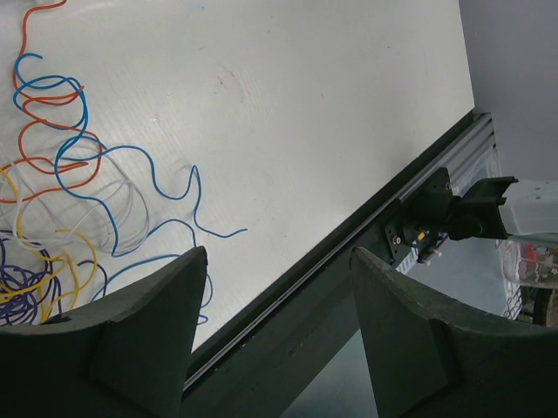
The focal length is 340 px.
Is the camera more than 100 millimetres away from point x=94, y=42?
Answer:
yes
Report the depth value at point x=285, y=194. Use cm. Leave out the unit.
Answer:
41.6
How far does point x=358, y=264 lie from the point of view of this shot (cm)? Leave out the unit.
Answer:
13.4
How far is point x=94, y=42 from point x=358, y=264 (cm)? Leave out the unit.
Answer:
28.4
